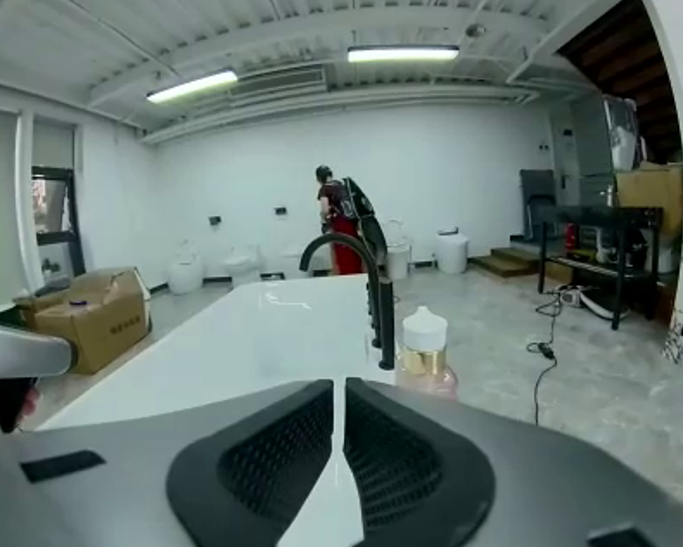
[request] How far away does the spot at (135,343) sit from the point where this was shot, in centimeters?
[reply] 190.3 centimeters from the camera.
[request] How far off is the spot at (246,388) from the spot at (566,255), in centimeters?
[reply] Around 279.8 centimeters, point to point.
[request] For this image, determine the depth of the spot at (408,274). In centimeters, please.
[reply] That's 345.0 centimeters.
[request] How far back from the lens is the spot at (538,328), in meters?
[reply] It's 1.588 meters away.
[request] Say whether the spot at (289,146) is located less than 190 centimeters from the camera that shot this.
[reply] nope
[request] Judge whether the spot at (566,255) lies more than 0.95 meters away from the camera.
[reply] yep
